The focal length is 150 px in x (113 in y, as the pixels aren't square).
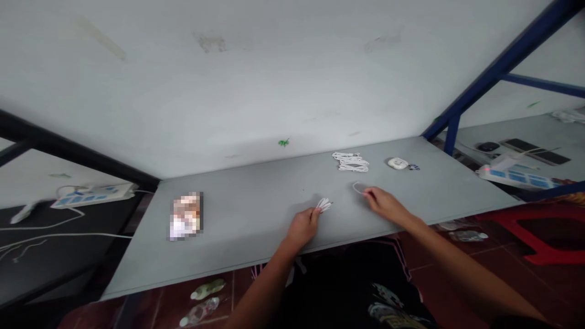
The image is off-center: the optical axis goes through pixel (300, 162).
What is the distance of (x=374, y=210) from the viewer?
36.9 cm

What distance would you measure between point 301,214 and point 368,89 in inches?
22.82

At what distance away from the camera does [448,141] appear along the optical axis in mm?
578

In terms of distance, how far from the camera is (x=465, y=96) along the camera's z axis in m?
0.477

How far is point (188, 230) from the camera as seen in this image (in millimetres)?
429

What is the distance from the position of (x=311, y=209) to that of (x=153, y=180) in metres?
0.608

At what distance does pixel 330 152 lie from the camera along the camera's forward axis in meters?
0.588

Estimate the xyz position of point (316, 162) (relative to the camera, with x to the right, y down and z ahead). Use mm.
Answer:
(62, -1, 555)

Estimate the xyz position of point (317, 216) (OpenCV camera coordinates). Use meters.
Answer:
(0.041, 0.177, 0.365)

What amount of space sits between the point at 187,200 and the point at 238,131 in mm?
339

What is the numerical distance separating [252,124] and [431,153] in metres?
0.742

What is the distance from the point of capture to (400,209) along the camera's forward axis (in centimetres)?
33.8

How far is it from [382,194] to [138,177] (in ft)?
2.612

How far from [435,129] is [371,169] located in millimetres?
360

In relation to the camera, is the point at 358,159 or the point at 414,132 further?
the point at 414,132

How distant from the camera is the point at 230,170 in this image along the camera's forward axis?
0.533 m

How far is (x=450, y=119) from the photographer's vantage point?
0.545 metres

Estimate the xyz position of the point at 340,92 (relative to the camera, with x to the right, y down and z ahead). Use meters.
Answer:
(0.138, -0.319, 0.501)

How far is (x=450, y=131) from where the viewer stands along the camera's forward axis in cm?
56.3
